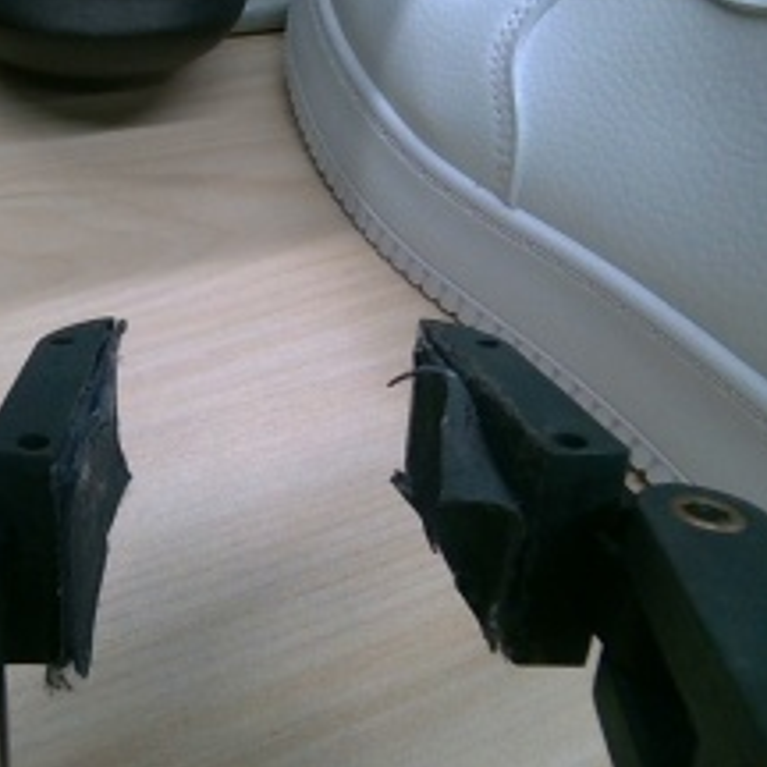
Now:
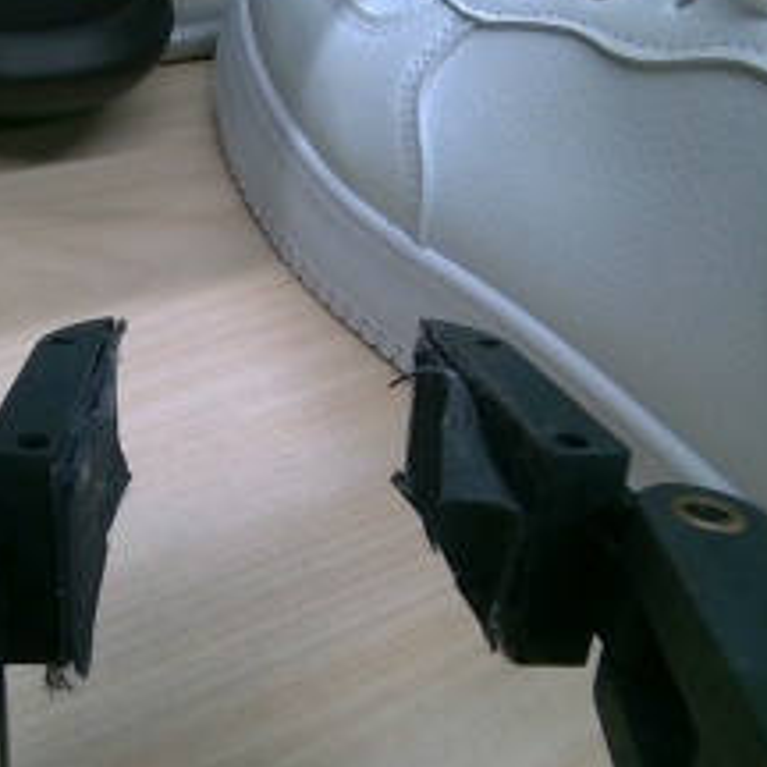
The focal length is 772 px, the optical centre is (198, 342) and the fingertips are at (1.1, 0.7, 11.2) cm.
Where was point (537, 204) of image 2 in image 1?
[641, 160]
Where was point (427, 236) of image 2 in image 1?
[518, 197]
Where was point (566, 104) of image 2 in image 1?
[675, 57]
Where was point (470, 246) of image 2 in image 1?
[564, 206]
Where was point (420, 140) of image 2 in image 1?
[514, 98]
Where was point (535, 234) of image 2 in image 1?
[637, 191]
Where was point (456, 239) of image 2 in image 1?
[549, 199]
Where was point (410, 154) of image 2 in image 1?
[502, 113]
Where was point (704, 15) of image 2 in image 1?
out of view
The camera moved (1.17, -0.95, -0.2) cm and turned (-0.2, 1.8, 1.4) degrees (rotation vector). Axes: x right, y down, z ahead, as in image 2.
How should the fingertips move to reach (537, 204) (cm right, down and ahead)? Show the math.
In image 1: (641, 160)
Lens distortion: small
Without the rotation = (641, 160) rotated by (0.2, -1.8, -1.4) degrees = (605, 150)
Shift in x = 605 − 537 = 68 px
Pixels from centre = 605 − 198 = 407 px
Depth = (focal length × move right − pixels from centre × move ahead) ÷ shift = (772 × 1.17 − 407 × (-0.2)) ÷ 68 = (903.24 − (-81.4)) ÷ 68 = 984.64 ÷ 68 = 14.5 cm
Right of the camera = (x − centre x) × depth ÷ focal length = (537 − 198) × 14.5 ÷ 772 = 6.4 cm
Down from the camera = (y − centre y) × depth ÷ focal length = (204 − 342) × 14.5 ÷ 772 = -2.6 cm
Offset = (right, down, depth) − fingertips = (6.4, -2.6, 14.5) − (1.1, 0.7, 11.2) = (5.3, -3.3, 3.3) cm
Would the fingertips close on that exact spot? no
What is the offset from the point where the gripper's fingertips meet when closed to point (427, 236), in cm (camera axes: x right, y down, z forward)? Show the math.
In image 1: (518, 197)
Lens distortion: small
Without the rotation = (518, 197) rotated by (0.2, -1.8, -1.4) degrees = (487, 189)
Shift in x = 487 − 427 = 60 px
Pixels from centre = 487 − 198 = 289 px
Depth = (focal length × move right − pixels from centre × move ahead) ÷ shift = (772 × 1.17 − 289 × (-0.2)) ÷ 60 = (903.24 − (-57.8)) ÷ 60 = 961.04 ÷ 60 = 16.0 cm
Right of the camera = (x − centre x) × depth ÷ focal length = (427 − 198) × 16.0 ÷ 772 = 4.7 cm
Down from the camera = (y − centre y) × depth ÷ focal length = (236 − 342) × 16.0 ÷ 772 = -2.2 cm
Offset = (right, down, depth) − fingertips = (4.7, -2.2, 16.0) − (1.1, 0.7, 11.2) = (3.6, -2.9, 4.8) cm
Would the fingertips close on that exact spot? no
